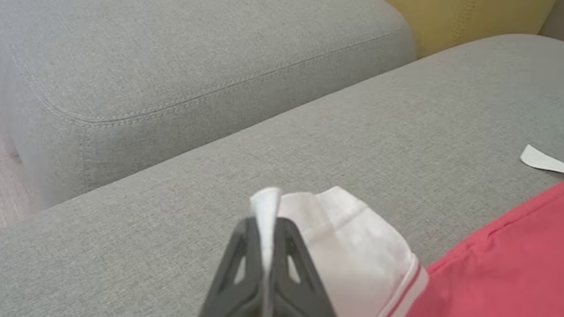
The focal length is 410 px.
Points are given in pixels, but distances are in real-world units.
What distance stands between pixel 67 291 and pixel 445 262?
0.703 feet

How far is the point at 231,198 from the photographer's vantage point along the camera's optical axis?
27.8cm

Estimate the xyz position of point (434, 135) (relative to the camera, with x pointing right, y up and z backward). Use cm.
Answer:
(12.6, 1.8, -34.7)

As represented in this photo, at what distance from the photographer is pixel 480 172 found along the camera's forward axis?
31.1 centimetres

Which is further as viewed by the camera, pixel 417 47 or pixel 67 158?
pixel 417 47

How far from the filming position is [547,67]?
0.482m

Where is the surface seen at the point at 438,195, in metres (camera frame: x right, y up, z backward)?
(0.108, -0.026, -0.286)

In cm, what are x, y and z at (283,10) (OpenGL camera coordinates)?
(0.1, 19.6, -56.3)

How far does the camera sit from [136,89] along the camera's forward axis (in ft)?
1.388

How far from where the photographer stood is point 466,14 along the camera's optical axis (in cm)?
66.0

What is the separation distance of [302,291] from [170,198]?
0.703 feet

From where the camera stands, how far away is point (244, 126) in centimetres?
47.6

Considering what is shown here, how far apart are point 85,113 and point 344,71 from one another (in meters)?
0.327

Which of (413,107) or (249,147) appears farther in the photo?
(413,107)

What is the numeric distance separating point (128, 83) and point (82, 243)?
0.746ft

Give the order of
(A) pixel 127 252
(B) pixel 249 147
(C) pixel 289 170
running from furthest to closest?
(B) pixel 249 147
(C) pixel 289 170
(A) pixel 127 252

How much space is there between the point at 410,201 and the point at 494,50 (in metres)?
0.344

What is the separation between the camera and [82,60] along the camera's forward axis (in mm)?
444

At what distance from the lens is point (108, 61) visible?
1.450 feet

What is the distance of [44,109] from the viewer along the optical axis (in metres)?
0.420

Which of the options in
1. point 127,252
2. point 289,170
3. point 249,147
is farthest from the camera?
point 249,147

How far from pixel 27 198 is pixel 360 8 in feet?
2.174

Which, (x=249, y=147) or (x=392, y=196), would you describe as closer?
(x=392, y=196)
